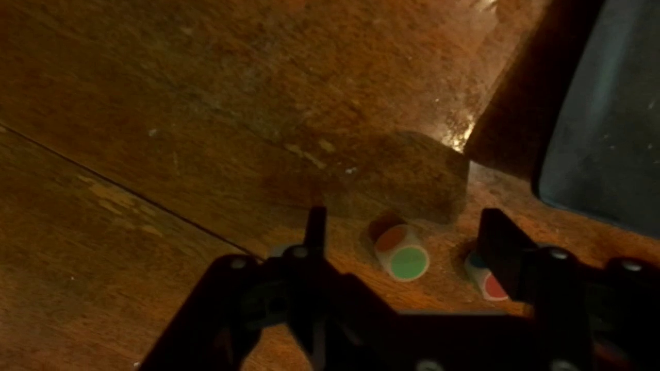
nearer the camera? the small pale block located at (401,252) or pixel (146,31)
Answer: From the camera's viewpoint, the closer of the small pale block located at (401,252) and pixel (146,31) is pixel (146,31).
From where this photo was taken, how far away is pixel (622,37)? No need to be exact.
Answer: By my estimate, pixel (622,37) is 138 mm from the camera.
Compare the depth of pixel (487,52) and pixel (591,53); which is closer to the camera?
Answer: Of pixel (591,53) and pixel (487,52), the one nearer the lens is pixel (591,53).
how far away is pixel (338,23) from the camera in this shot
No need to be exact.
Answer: From the viewpoint of this photo, pixel (338,23) is 151 mm away.
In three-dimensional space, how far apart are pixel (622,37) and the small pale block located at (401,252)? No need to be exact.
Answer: In the real scene, pixel (622,37) and the small pale block located at (401,252) are separated by 118 mm, point to point.
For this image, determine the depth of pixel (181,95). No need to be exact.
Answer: Along the camera's viewing axis, pixel (181,95) is 156 mm out.
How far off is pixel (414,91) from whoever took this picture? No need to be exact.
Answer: The estimated depth of pixel (414,91) from the camera is 162 mm.
